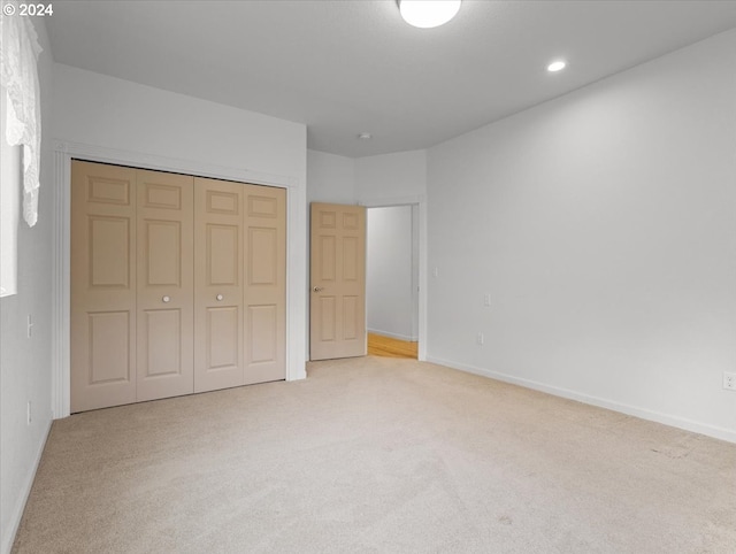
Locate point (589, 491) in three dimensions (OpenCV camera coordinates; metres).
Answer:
(1.12, 1.08, 1.97)

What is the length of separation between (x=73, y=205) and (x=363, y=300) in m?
3.24

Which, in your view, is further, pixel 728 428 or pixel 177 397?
pixel 177 397

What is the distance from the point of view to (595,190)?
3.26m

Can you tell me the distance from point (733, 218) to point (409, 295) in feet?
14.5

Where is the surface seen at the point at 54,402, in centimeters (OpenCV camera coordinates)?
(-233, 94, 290)

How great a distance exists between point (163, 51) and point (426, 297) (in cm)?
360

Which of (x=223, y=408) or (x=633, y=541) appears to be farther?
(x=223, y=408)

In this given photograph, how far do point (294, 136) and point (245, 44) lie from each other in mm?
1388

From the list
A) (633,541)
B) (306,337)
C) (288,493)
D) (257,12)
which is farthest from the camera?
(306,337)

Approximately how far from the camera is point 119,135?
315 cm

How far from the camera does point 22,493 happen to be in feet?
5.96

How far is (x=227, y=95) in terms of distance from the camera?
346 centimetres

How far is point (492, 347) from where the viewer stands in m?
4.14

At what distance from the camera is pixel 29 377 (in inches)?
82.9

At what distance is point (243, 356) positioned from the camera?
3787 mm

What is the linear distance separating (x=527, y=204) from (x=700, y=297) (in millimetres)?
1595

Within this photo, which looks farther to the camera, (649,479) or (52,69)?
(52,69)

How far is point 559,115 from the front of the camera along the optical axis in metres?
3.51

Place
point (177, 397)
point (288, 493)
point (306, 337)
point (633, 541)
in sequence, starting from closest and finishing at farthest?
point (633, 541), point (288, 493), point (177, 397), point (306, 337)

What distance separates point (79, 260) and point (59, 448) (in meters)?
1.37

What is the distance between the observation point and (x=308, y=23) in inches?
97.1

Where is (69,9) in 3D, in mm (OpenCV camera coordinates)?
(-1796, -1609, 2350)
